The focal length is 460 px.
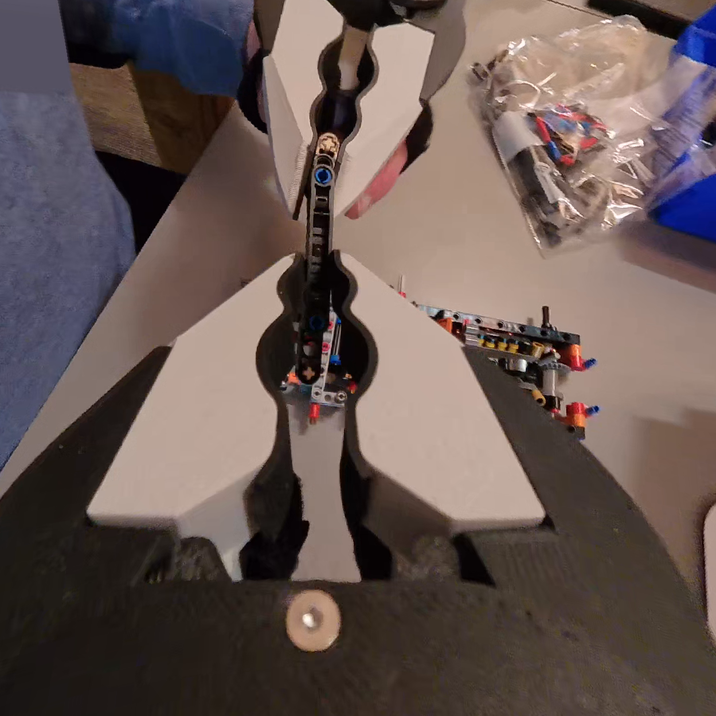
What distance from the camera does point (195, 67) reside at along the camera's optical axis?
1.065 ft

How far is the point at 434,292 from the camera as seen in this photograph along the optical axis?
0.369 m

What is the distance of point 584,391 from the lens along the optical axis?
1.197 ft

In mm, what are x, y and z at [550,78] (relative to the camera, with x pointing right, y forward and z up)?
(178, 419, 266)

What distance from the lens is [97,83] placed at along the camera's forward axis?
4.086ft

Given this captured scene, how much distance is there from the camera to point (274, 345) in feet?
0.320

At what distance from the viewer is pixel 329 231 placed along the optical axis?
0.471ft

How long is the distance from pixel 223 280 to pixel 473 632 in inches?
12.81

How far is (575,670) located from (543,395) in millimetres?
299

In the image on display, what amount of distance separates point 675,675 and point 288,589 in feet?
0.137

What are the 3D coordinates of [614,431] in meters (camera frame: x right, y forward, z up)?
(0.181, 0.359, -0.047)

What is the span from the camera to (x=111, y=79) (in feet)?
4.117

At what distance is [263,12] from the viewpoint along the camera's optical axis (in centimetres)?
16.2

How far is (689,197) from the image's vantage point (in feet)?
1.240

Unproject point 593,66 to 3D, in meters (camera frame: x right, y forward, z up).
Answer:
(0.224, 0.431, 0.285)
